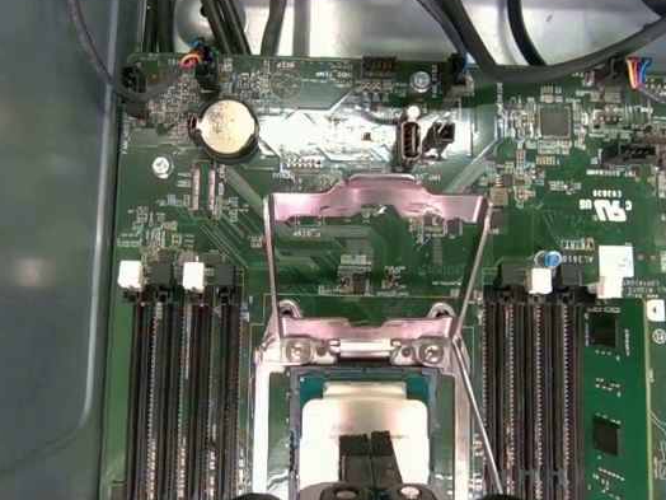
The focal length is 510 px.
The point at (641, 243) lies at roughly nineteen centimetres from the camera.
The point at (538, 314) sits eighteen centimetres from the camera.
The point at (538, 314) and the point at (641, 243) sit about five centimetres from each other.
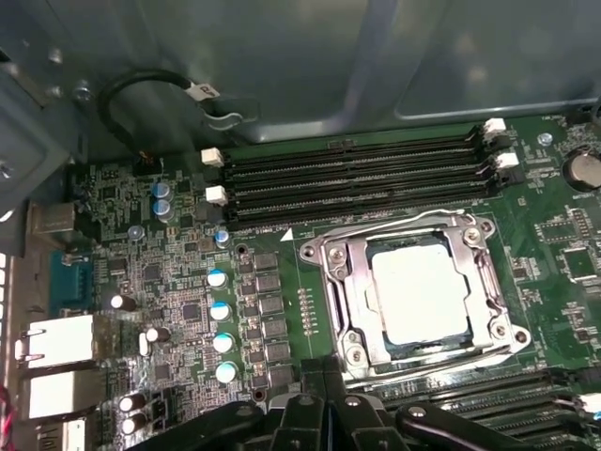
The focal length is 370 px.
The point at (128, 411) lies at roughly fifteen centimetres from the camera.
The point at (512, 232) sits nineteen centimetres from the camera.
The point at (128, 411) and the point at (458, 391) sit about fourteen centimetres from each other.
